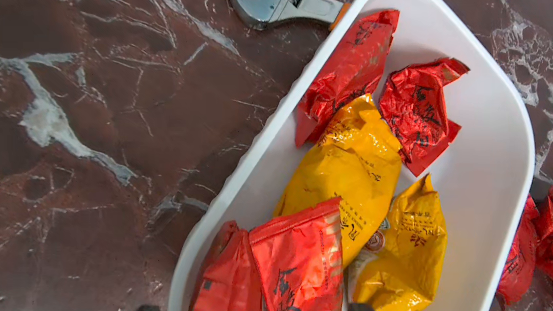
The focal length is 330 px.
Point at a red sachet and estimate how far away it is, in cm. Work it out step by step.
Position in the image: (350, 75)
Opposite edges: (304, 142), (395, 10)
Size in pixels = √((395 − 304)² + (142 − 10)²) = 160 px
Real size ≈ 10.0 cm
Depth = focal length × real size / size in pixels = 330 × 10.0 / 160 = 20.6 cm
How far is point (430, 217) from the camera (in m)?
0.201
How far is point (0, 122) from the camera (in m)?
0.176
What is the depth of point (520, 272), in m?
0.251
